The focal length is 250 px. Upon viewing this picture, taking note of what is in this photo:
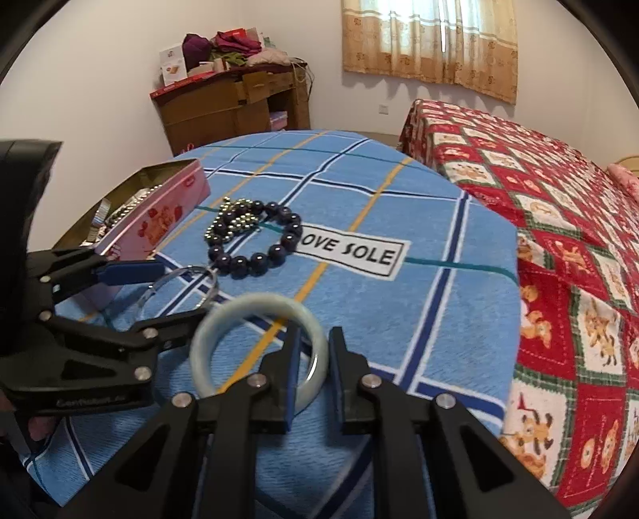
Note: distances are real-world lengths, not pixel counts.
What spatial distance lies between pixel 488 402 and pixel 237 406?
0.100m

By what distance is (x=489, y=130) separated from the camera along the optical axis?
50.8cm

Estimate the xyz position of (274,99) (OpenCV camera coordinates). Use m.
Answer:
(-0.283, -1.318, 1.514)

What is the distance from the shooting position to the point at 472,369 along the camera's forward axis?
0.285 ft

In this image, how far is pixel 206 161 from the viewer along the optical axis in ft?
1.135

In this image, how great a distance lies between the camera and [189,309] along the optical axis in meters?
0.154

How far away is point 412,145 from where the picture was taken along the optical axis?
942 mm

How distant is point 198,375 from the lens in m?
0.108

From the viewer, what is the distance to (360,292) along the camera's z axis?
14.0 cm

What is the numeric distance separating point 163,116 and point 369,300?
5.272 feet

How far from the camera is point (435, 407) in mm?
61

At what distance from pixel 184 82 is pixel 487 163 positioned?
135.9cm

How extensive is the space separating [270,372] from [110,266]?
142 millimetres

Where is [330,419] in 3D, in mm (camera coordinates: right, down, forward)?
(8, 63, 91)

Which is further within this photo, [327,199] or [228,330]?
[327,199]

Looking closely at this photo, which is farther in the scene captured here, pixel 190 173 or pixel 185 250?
pixel 190 173

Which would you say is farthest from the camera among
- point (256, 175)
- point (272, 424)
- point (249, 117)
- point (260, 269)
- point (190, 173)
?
point (249, 117)
